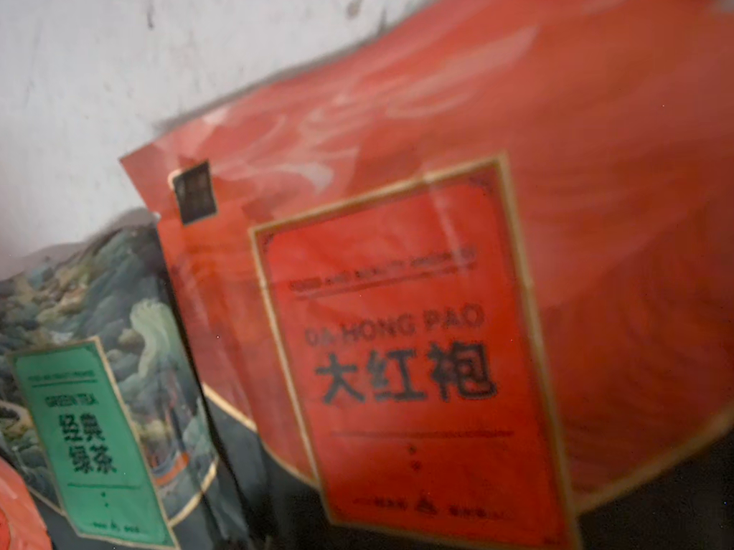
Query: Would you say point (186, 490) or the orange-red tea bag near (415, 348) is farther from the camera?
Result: point (186, 490)
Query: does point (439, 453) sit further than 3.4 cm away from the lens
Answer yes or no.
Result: Yes.
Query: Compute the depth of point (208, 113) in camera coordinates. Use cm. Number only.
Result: 7.4
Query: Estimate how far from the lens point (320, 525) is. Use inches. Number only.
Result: 3.4
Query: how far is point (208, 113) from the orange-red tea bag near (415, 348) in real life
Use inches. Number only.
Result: 1.8
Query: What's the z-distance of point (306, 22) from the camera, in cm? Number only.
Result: 7.1
